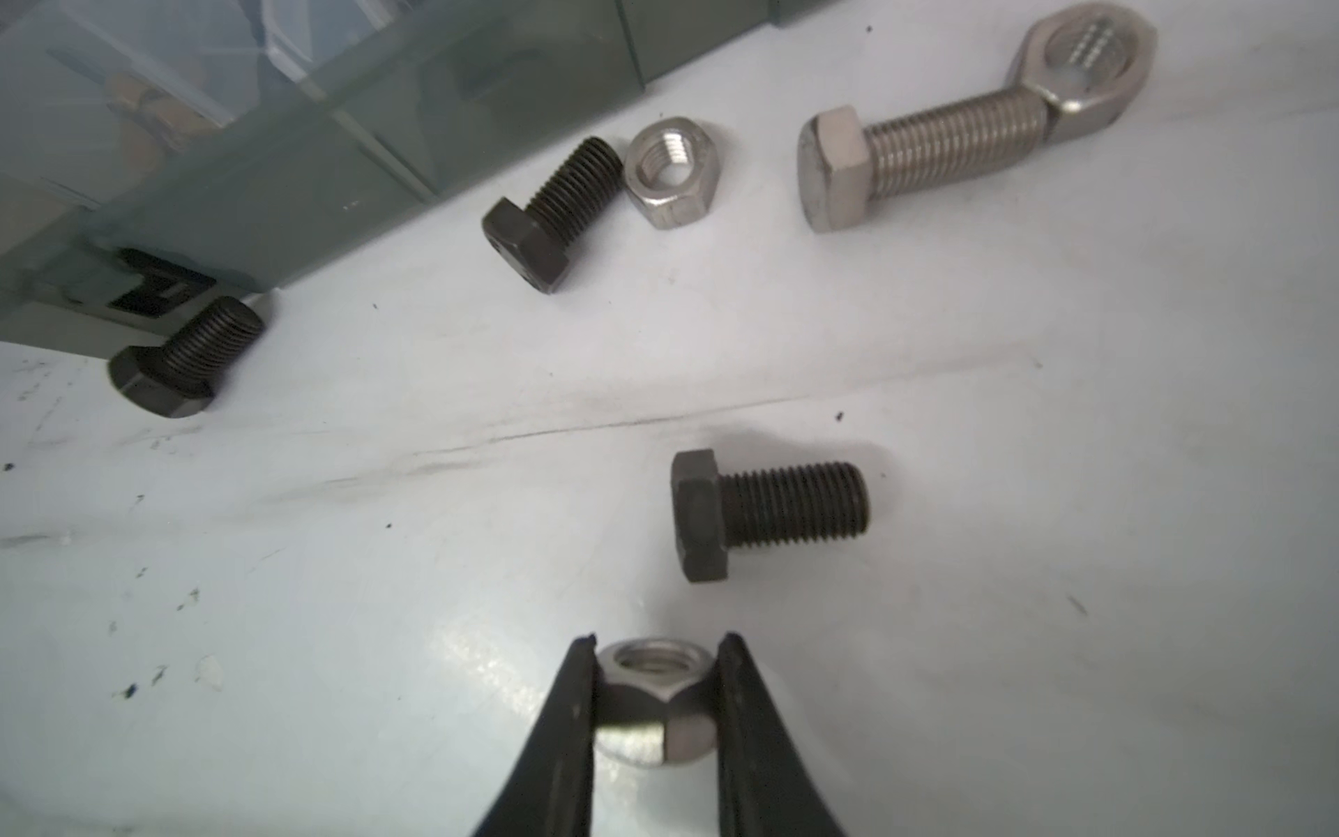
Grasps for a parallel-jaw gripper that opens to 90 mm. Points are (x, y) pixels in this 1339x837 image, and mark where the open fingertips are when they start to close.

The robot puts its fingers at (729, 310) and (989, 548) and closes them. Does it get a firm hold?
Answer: No

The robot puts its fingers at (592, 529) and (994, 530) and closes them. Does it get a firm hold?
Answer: Yes

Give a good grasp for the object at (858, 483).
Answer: [[654, 386], [877, 650]]

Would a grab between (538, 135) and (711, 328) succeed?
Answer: No

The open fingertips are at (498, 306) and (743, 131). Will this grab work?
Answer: Yes

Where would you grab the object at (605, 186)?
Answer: [[492, 287], [731, 119]]

